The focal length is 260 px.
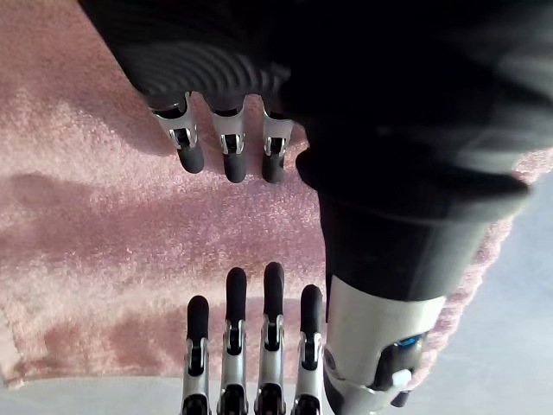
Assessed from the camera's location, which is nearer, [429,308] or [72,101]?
[429,308]

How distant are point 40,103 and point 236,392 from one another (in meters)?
0.18

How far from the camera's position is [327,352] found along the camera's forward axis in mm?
86

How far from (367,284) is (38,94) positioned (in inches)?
6.63

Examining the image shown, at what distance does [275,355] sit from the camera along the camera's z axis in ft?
0.48

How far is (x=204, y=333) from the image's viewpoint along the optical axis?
152mm

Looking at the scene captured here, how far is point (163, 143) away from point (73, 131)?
1.77 inches

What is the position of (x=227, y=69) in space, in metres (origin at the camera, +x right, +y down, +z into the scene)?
(-0.014, -0.036, 0.065)

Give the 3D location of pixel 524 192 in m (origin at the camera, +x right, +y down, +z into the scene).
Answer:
(0.060, -0.006, 0.064)

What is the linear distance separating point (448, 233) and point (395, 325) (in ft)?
0.08

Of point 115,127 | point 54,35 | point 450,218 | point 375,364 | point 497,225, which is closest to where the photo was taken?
point 450,218

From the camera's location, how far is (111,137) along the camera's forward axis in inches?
5.61

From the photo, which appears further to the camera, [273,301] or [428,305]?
[273,301]

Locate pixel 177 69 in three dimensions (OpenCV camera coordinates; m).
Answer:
(-0.027, -0.037, 0.066)

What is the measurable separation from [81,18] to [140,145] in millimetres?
59

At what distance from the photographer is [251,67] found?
0.07m

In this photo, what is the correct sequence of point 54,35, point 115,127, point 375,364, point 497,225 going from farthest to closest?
point 497,225 → point 115,127 → point 54,35 → point 375,364

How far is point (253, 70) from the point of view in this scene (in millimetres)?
66

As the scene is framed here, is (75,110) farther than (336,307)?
Yes

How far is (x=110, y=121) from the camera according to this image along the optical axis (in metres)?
0.14

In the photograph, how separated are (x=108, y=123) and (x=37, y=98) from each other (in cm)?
3.1

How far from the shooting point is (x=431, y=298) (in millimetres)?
65

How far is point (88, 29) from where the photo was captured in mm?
114
